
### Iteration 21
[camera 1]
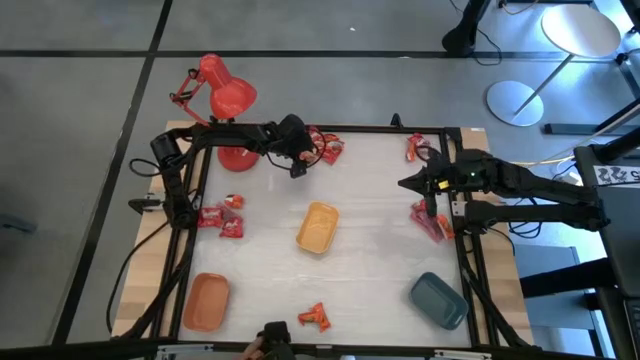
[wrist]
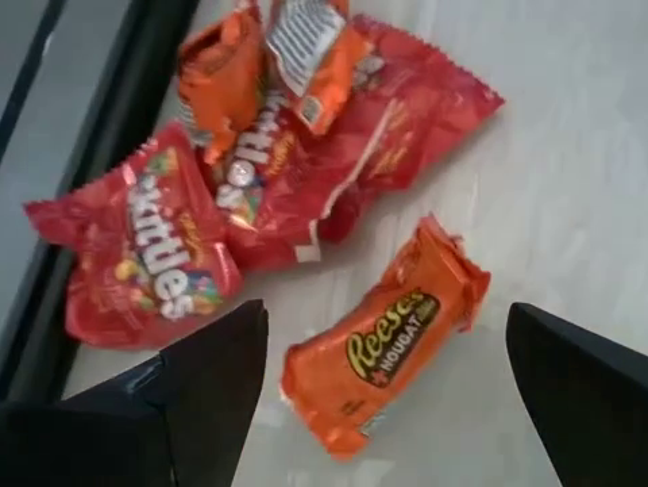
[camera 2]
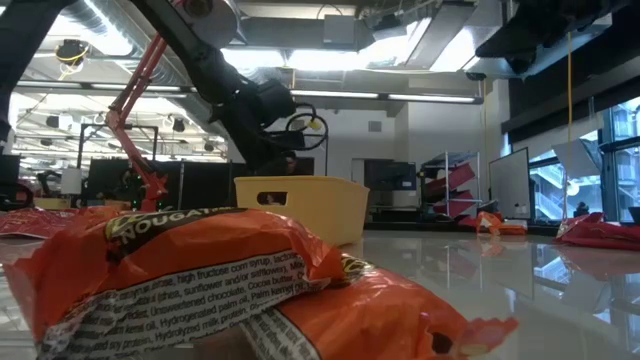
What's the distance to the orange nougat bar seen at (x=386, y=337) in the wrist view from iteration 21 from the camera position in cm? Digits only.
12
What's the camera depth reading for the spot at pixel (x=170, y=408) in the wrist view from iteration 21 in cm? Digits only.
6

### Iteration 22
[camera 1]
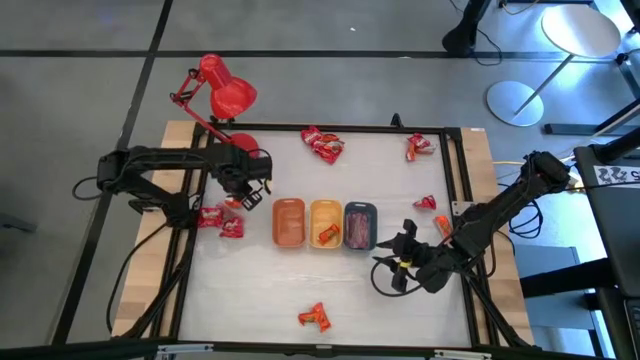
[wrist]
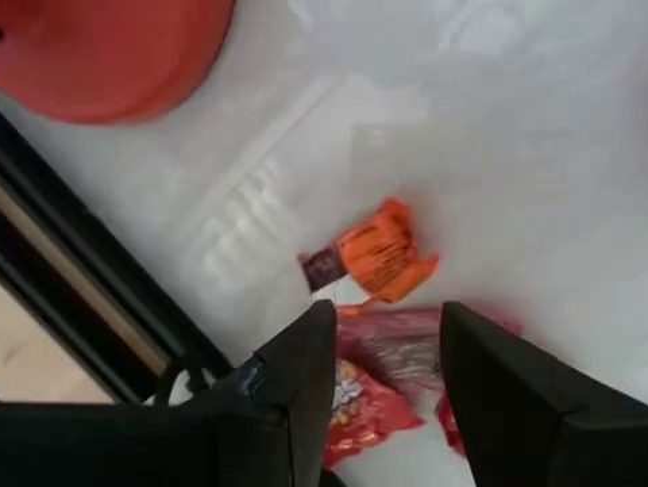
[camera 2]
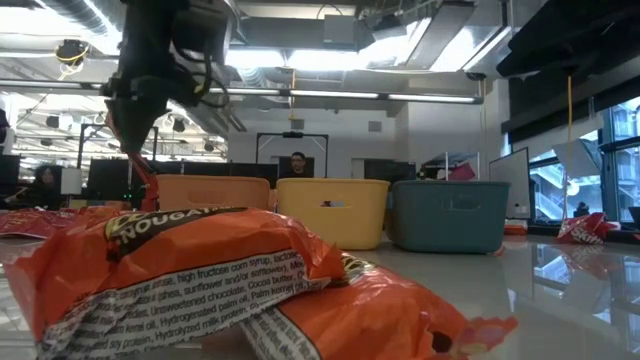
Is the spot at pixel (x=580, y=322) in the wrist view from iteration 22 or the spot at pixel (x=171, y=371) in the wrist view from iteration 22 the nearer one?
spot at pixel (x=580, y=322) in the wrist view from iteration 22
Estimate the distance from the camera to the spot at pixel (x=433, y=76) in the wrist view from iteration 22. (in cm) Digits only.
18
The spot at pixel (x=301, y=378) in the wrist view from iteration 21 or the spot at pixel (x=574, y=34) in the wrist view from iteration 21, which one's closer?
spot at pixel (x=301, y=378) in the wrist view from iteration 21
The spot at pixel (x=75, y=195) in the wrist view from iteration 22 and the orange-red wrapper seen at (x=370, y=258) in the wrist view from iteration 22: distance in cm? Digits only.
18
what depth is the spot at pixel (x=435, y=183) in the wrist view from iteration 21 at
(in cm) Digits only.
16
